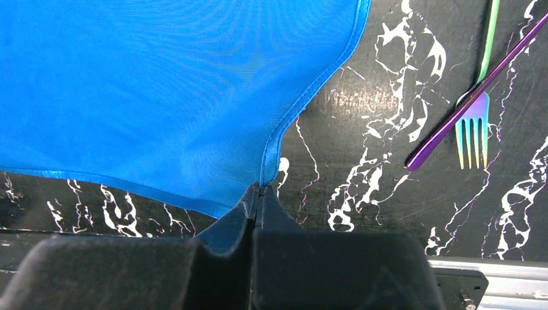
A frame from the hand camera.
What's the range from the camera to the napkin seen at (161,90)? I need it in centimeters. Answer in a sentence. Seen from the camera, the napkin seen at (161,90) lies at a depth of 23.1 centimeters.
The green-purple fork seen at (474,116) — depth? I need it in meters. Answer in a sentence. The camera sees the green-purple fork seen at (474,116) at a depth of 0.216 meters.
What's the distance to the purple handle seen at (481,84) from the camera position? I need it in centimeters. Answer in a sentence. Relative to the camera, the purple handle seen at (481,84) sits at a depth of 20.5 centimeters.
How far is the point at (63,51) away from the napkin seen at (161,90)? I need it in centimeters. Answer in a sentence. The distance of the point at (63,51) from the napkin seen at (161,90) is about 8.5 centimeters.
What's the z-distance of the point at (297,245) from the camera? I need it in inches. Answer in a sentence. The camera is separated from the point at (297,245) by 1.3 inches.
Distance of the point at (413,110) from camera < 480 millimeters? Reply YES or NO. YES
